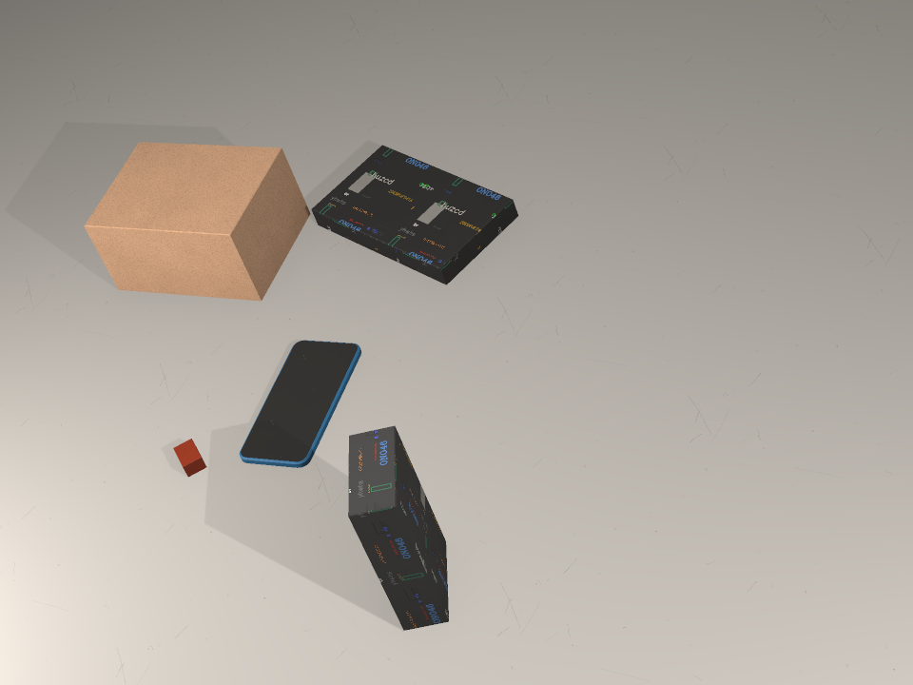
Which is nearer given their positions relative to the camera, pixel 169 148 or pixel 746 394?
pixel 746 394

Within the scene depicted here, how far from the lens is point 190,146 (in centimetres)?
215.2

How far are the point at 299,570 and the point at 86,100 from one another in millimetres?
840

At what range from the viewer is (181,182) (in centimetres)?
211.4

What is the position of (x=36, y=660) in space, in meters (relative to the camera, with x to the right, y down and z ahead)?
(-0.377, 0.286, 1.839)

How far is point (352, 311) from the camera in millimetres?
2048

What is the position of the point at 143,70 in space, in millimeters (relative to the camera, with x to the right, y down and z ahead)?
(-375, -325, 2449)

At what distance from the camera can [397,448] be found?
168.5 centimetres

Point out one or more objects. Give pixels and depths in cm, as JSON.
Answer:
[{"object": "block", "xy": [189, 458], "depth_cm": 194.3}]

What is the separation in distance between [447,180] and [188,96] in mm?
426

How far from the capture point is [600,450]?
1.829 metres

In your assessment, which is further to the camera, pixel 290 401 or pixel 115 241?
pixel 115 241

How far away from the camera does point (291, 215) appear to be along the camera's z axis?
2137 mm

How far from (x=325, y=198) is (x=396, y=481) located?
1.853 ft

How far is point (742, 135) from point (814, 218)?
0.153m

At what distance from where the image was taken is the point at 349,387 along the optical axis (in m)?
1.973

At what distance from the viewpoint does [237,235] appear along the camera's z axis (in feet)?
6.707

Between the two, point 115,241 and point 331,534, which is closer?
point 331,534
